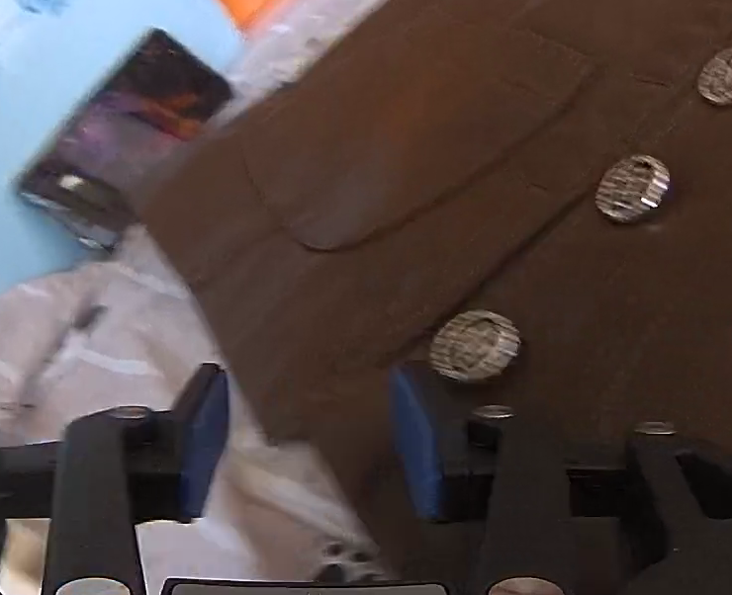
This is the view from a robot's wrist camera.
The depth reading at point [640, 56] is 22.4 centimeters.
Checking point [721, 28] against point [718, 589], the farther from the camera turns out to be point [721, 28].
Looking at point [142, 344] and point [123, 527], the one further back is point [142, 344].
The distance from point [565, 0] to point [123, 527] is 26.3 centimeters.
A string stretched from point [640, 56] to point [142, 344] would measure 21.5 centimeters.
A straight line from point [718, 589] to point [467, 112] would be 22.1 centimeters long.
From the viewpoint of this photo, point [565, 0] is 27.2 centimeters away.
